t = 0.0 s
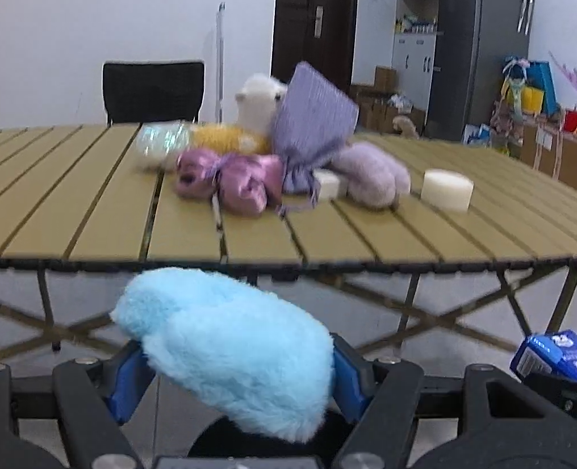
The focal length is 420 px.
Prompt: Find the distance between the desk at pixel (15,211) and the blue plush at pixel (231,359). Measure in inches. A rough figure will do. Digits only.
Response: 13

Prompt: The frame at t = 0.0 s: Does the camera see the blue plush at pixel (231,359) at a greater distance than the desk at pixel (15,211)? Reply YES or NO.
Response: NO

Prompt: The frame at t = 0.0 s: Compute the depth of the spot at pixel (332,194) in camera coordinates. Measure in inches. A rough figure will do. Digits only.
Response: 18

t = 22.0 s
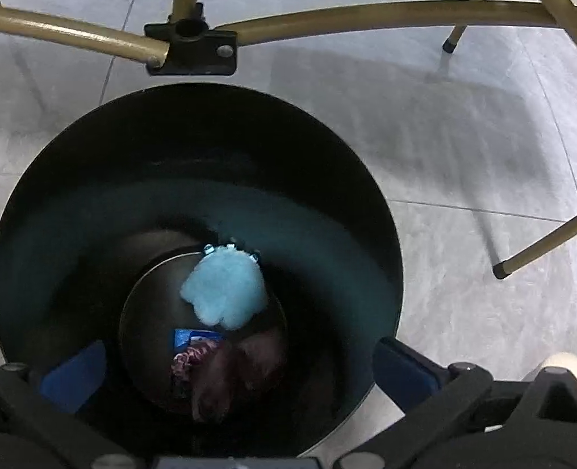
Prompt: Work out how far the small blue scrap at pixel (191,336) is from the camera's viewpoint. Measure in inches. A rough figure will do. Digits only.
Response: 16

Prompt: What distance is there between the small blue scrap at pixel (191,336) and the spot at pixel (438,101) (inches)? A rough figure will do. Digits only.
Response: 21

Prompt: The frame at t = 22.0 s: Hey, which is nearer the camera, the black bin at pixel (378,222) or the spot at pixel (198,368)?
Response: black bin at pixel (378,222)

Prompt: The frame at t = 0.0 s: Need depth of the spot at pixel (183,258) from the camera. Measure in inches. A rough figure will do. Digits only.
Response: 12

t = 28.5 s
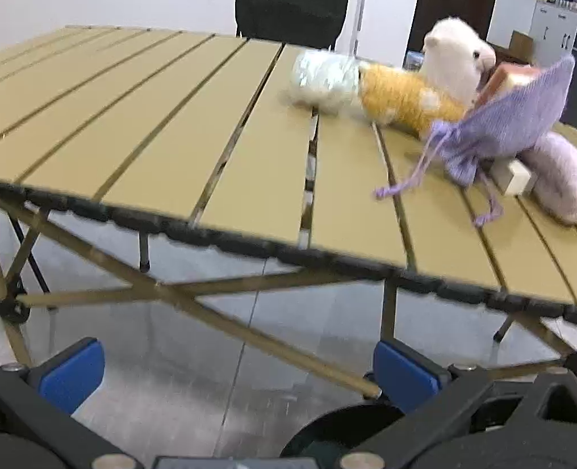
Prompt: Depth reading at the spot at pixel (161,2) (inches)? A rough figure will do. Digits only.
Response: 65

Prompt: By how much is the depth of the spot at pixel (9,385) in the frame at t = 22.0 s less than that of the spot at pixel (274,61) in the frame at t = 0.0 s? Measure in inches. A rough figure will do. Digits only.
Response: 155

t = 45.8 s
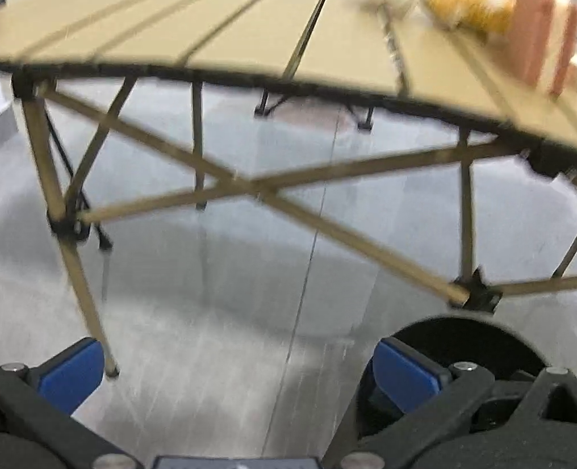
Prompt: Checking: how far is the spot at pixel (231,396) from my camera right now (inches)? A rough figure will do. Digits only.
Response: 23

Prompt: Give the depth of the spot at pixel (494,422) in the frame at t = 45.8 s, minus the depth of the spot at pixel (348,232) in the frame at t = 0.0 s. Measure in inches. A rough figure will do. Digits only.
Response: -11

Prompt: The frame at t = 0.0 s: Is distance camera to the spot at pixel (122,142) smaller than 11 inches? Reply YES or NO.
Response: NO

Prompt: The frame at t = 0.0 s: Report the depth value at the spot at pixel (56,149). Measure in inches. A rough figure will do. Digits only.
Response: 22

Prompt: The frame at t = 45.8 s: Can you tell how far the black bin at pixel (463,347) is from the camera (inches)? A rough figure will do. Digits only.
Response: 16

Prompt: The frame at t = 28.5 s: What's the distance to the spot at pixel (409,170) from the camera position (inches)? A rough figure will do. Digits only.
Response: 13

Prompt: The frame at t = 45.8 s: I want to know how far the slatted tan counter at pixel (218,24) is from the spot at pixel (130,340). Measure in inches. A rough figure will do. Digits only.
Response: 21

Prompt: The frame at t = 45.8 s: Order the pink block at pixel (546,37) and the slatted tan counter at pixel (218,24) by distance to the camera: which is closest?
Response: pink block

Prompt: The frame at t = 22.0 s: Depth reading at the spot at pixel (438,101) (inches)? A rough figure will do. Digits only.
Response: 25

